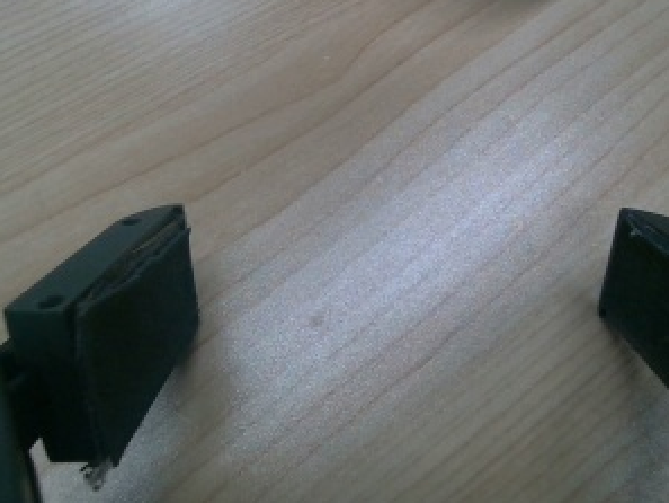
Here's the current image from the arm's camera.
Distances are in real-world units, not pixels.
What is the distance between point (257, 375) and point (629, 495), measured point to point?
=> 0.073 m
Which object, point (23, 217) or point (179, 224), has more distance to the camera?
=> Point (23, 217)
Distance from camera: which is greater, point (55, 447) or point (257, 375)?
=> Point (257, 375)
What is the distance between point (537, 283) and point (665, 479), measured point to point?
=> 0.043 m
how far is point (179, 224) from point (23, 217) in real life
=> 0.049 m
How far into the scene is point (665, 479), counting from the camera?
=> 0.086 m
